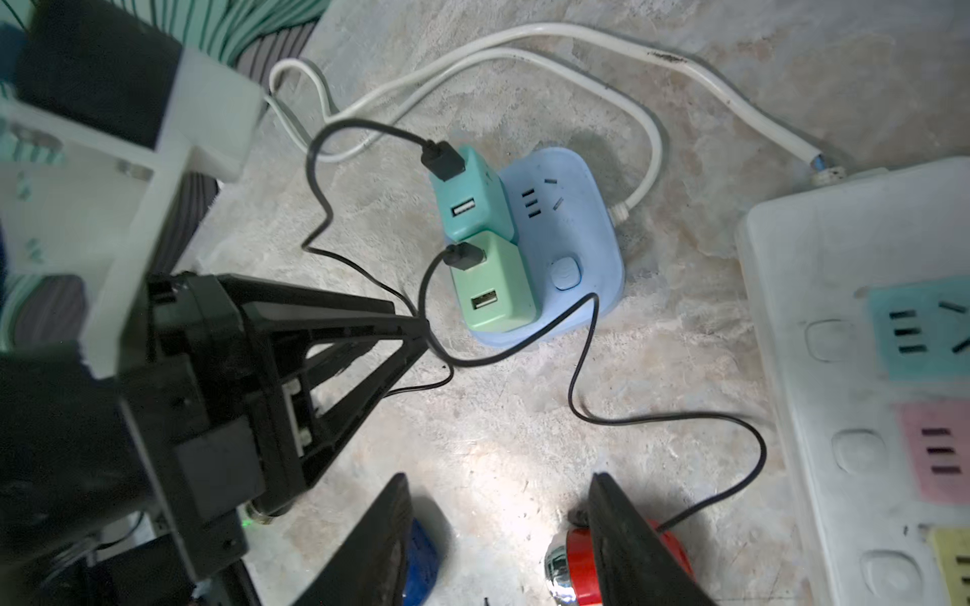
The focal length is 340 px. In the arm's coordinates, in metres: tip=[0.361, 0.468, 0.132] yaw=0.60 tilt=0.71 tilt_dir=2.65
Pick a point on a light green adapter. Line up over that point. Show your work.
Light green adapter: at (494, 293)
Spot straight below the gripper: (566, 420)
Gap right in the picture ≈ -0.019 m
Gap up in the picture ≈ 0.061 m
Picture right, in the arm's axes = (cos(yaw), sin(yaw)) = (cos(0.60), sin(0.60)) = (0.825, 0.565)
Picture up, in the arm's axes = (-sin(yaw), cos(yaw)) = (-0.565, 0.825)
Move = gap right × picture right + gap up × picture up = -0.019 × (0.825, 0.565) + 0.061 × (-0.565, 0.825) = (-0.050, 0.040) m
New position = tip + move = (0.361, 0.468) + (-0.050, 0.040) = (0.311, 0.508) m
Length of the move = √((-0.050)² + 0.040²) = 0.064 m
Lined up already (within 0.02 m)? 0.064 ≥ 0.02, so no
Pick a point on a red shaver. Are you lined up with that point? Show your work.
Red shaver: at (571, 569)
Spot straight below the gripper: (566, 420)
Gap right in the picture ≈ 0.004 m
Gap up in the picture ≈ -0.063 m
Picture right, in the arm's axes = (cos(yaw), sin(yaw)) = (cos(0.60), sin(0.60)) = (0.825, 0.565)
Picture up, in the arm's axes = (-sin(yaw), cos(yaw)) = (-0.565, 0.825)
Move = gap right × picture right + gap up × picture up = 0.004 × (0.825, 0.565) + (-0.063) × (-0.565, 0.825) = (0.039, -0.050) m
New position = tip + move = (0.361, 0.468) + (0.039, -0.050) = (0.400, 0.418) m
Length of the move = √(0.039² + (-0.050)²) = 0.063 m
Lined up (within 0.02 m)? 0.063 ≥ 0.02, so no
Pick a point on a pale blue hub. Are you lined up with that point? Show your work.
Pale blue hub: at (571, 219)
Spot straight below the gripper: (566, 420)
Gap right in the picture ≈ 0.010 m
Gap up in the picture ≈ 0.105 m
Picture right, in the arm's axes = (cos(yaw), sin(yaw)) = (cos(0.60), sin(0.60)) = (0.825, 0.565)
Picture up, in the arm's axes = (-sin(yaw), cos(yaw)) = (-0.565, 0.825)
Move = gap right × picture right + gap up × picture up = 0.010 × (0.825, 0.565) + 0.105 × (-0.565, 0.825) = (-0.051, 0.092) m
New position = tip + move = (0.361, 0.468) + (-0.051, 0.092) = (0.310, 0.560) m
Length of the move = √((-0.051)² + 0.092²) = 0.105 m
Lined up (within 0.02 m)? 0.105 ≥ 0.02, so no
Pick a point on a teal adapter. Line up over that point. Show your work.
Teal adapter: at (472, 199)
Spot straight below the gripper: (566, 420)
Gap right in the picture ≈ -0.029 m
Gap up in the picture ≈ 0.102 m
Picture right, in the arm's axes = (cos(yaw), sin(yaw)) = (cos(0.60), sin(0.60)) = (0.825, 0.565)
Picture up, in the arm's axes = (-sin(yaw), cos(yaw)) = (-0.565, 0.825)
Move = gap right × picture right + gap up × picture up = -0.029 × (0.825, 0.565) + 0.102 × (-0.565, 0.825) = (-0.082, 0.068) m
New position = tip + move = (0.361, 0.468) + (-0.082, 0.068) = (0.279, 0.536) m
Length of the move = √((-0.082)² + 0.068²) = 0.107 m
Lined up already (within 0.02 m)? 0.107 ≥ 0.02, so no
